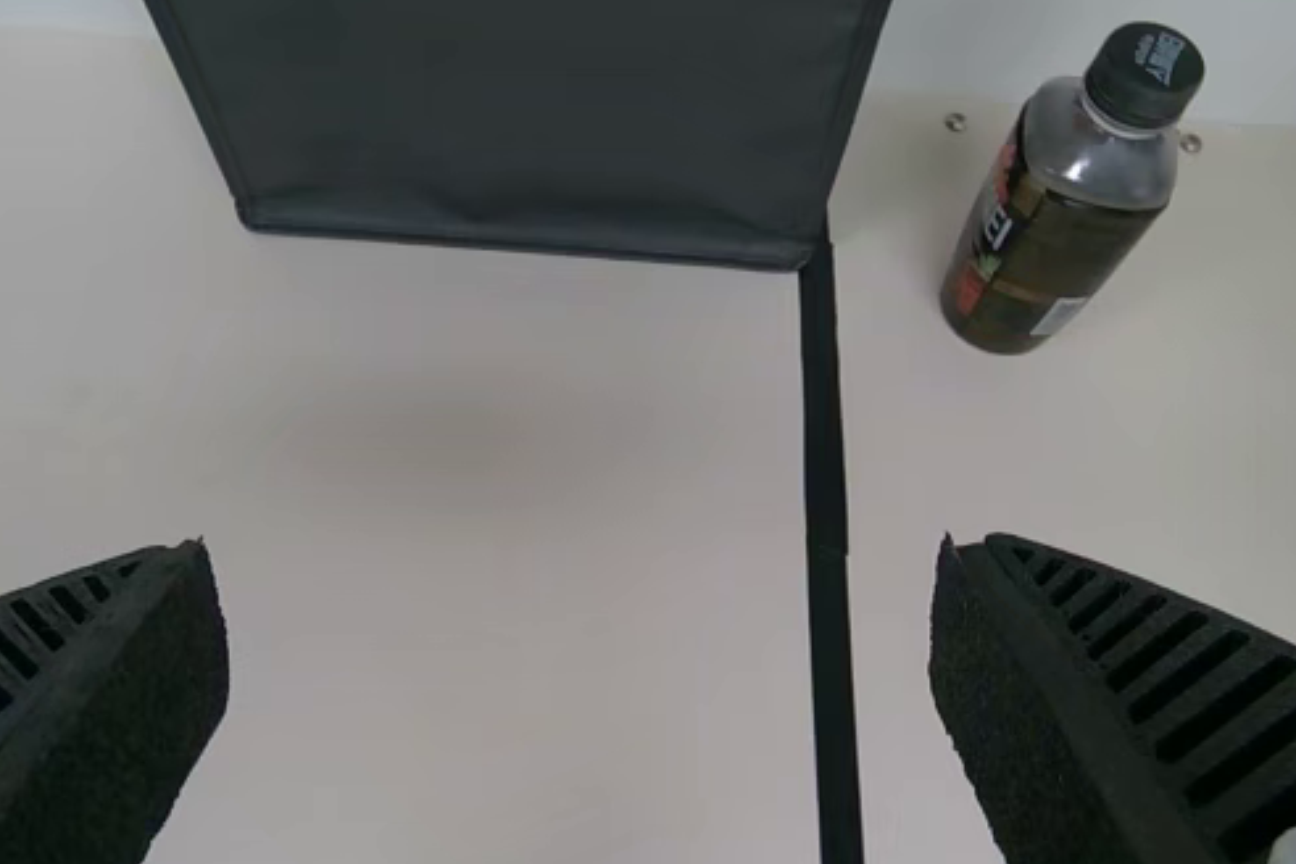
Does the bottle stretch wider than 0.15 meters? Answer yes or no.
no

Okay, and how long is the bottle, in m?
0.165 meters

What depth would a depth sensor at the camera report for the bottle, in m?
0.431 meters

